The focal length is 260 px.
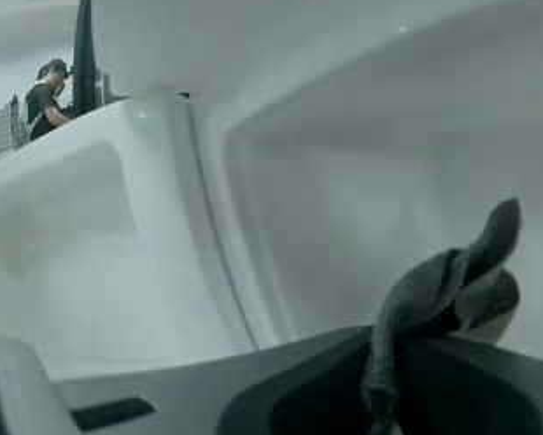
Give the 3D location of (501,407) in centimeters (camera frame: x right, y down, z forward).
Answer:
(5.2, 5.2, 4.2)

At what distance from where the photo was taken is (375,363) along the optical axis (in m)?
0.090

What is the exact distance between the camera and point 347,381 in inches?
3.23

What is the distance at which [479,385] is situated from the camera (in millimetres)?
51

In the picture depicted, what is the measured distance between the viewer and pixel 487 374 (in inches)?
2.01

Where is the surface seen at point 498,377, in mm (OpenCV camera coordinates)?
(55, 46, 47)

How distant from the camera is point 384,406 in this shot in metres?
0.085

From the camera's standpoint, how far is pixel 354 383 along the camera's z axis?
85 mm

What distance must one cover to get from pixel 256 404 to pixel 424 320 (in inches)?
2.65

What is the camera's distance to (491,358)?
0.187 ft

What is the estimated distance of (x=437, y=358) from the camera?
0.224ft
